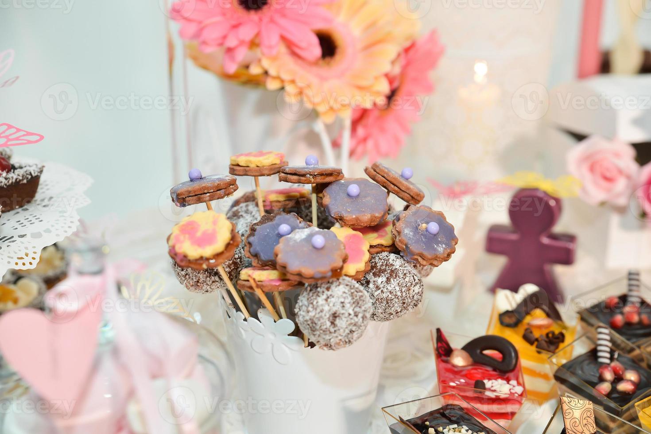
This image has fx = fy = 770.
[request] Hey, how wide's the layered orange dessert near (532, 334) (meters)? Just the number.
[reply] 0.059
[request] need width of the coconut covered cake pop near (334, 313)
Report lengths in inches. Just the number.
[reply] 1.4
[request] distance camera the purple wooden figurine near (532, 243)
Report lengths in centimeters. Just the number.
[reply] 58.6
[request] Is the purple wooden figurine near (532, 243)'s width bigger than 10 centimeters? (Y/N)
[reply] N.
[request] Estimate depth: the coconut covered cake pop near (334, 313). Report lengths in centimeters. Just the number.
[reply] 35.7
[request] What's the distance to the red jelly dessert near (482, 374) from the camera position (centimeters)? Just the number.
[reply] 46.0
